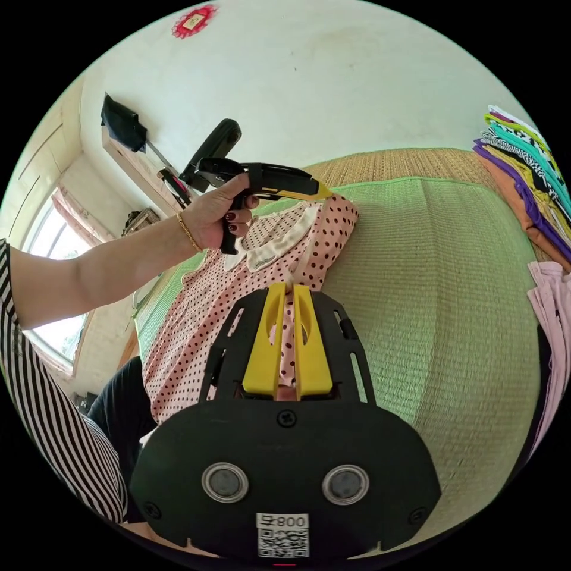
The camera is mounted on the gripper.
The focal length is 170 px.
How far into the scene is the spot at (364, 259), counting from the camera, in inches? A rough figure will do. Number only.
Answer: 9
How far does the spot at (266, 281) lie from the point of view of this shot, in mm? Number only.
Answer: 317
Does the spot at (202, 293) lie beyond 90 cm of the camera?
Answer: No.
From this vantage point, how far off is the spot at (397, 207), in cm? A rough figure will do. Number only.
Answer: 25
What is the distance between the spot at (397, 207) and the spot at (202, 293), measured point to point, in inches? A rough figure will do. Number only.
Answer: 20
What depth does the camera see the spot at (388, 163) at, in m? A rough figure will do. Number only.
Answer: 0.34
